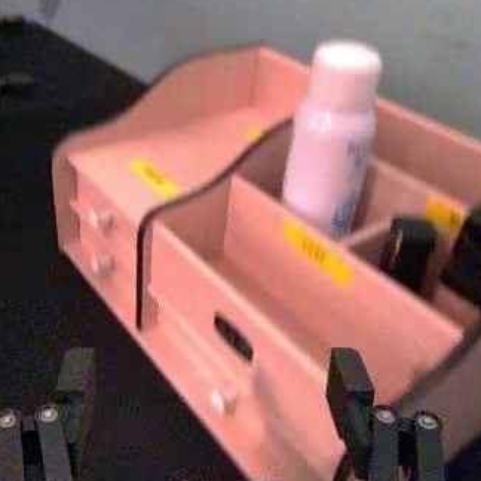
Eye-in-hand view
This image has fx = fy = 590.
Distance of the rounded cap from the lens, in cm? 28.8cm
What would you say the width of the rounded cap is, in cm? 3.3cm
